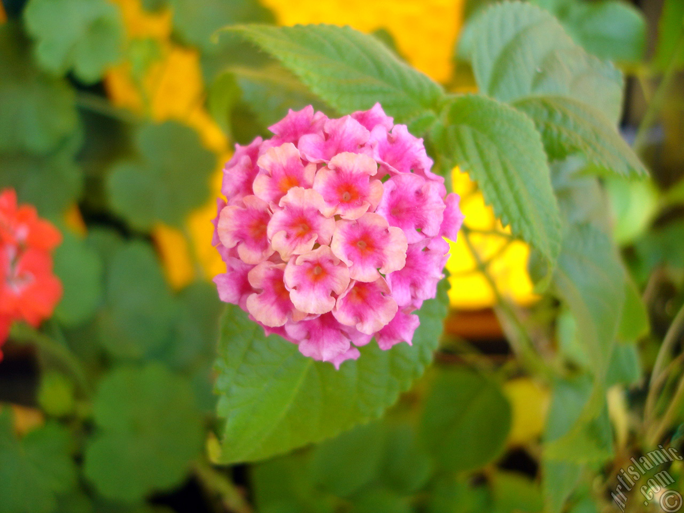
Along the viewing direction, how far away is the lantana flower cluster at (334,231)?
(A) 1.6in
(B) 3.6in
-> B
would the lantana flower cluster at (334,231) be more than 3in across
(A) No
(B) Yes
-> A
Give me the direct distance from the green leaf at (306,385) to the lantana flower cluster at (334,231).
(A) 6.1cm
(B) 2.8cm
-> B
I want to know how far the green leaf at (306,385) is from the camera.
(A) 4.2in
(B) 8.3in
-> A
